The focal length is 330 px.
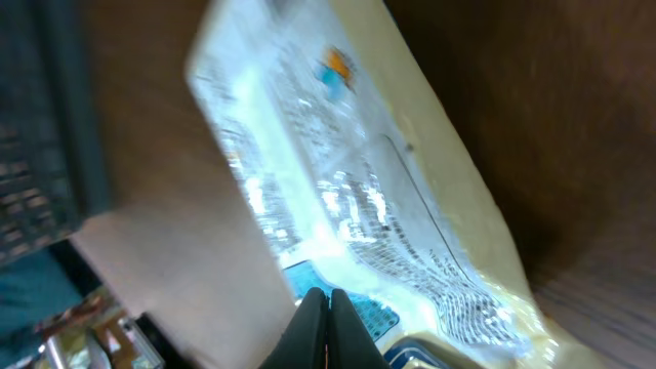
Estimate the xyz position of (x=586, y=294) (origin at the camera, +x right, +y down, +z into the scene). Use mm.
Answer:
(92, 39, 116)

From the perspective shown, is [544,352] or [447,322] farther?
[447,322]

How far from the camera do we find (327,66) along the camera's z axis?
4.49 inches

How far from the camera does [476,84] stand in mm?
120

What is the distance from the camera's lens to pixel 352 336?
0.065 metres

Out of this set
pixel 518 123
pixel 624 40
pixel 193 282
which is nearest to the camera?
pixel 624 40

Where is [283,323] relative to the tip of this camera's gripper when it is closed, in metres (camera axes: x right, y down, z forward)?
(-0.031, 0.070, 0.154)

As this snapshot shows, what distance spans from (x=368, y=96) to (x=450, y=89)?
4.0 cm

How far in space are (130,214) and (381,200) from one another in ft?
1.271

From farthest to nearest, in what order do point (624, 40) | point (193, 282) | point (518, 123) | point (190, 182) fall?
point (193, 282), point (190, 182), point (518, 123), point (624, 40)

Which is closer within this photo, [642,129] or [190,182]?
[642,129]

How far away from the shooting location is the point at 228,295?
294 millimetres

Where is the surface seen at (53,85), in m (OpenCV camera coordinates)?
(-0.283, -0.102, 0.343)

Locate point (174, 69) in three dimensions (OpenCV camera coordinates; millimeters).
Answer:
(-113, -86, 248)

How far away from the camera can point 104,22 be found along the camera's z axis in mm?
302

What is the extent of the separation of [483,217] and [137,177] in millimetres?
355

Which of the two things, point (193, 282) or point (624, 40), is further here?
point (193, 282)

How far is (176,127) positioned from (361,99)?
20.9 centimetres

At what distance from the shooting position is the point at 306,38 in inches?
4.59

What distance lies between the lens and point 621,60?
0.095 metres

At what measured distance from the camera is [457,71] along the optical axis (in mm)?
123

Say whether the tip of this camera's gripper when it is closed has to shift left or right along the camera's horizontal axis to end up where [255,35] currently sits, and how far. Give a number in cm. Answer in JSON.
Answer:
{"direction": "left", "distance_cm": 2.7}

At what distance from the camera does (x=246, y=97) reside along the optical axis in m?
0.150

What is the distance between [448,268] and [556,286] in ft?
0.164

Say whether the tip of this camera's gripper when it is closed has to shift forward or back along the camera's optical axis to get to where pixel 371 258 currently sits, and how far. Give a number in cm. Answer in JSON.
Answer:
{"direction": "forward", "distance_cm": 3.1}

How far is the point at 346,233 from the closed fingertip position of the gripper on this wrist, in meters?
0.038

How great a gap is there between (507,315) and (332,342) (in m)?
0.065
